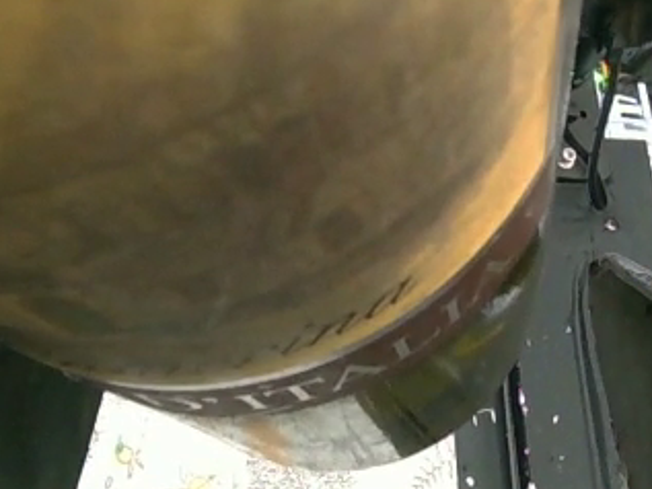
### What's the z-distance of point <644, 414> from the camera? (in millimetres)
122 millimetres, roughly.

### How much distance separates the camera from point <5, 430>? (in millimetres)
Maybe 107 millimetres.

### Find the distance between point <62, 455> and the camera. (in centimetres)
13 centimetres.

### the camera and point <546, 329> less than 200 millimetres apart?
No

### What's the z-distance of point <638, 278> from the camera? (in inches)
Estimated at 5 inches.

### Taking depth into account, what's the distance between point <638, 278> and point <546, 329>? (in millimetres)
Somewhere around 380 millimetres.

